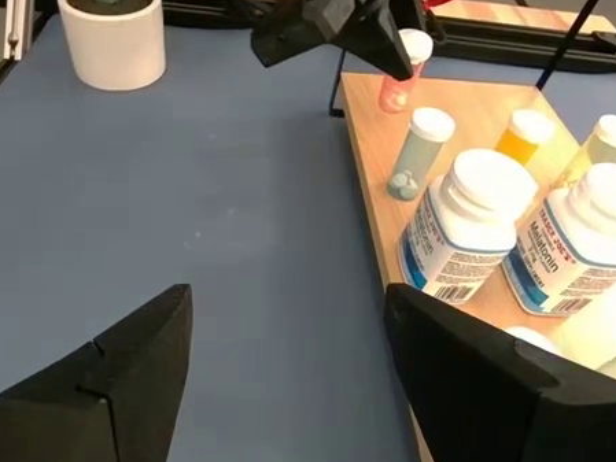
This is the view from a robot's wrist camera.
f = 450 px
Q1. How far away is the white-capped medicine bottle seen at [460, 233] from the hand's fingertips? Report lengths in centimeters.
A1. The white-capped medicine bottle seen at [460, 233] is 14.4 cm away.

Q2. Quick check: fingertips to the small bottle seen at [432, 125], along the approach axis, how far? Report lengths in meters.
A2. 0.183 m.

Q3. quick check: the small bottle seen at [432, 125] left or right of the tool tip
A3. Right, I think.

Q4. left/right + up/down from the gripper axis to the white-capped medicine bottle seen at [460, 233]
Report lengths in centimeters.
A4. To center the white-capped medicine bottle seen at [460, 233] on the tool axis, the gripper moves 9.0 cm right and 2.3 cm down.

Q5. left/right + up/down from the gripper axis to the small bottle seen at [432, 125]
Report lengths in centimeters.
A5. The in-plane displacement from the gripper axis to the small bottle seen at [432, 125] amounts to 9.7 cm right and 2.0 cm up.

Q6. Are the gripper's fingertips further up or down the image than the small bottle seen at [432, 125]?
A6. The gripper's fingertips are further down in the image.

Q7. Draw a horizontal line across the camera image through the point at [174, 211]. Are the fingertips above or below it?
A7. The fingertips appear below the point at [174, 211] in the camera image.

